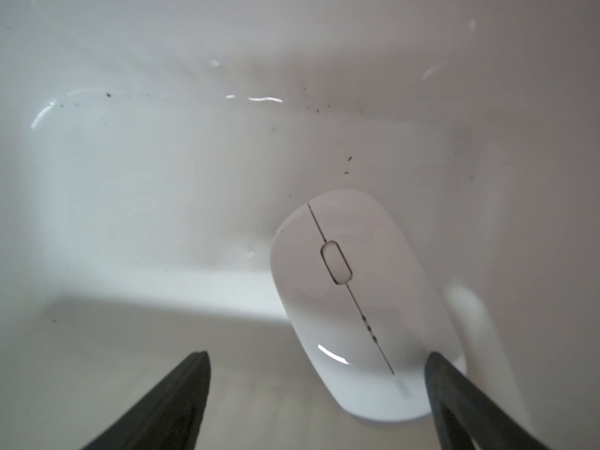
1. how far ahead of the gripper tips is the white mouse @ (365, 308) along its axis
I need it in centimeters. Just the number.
1.1
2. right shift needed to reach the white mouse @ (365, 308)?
yes
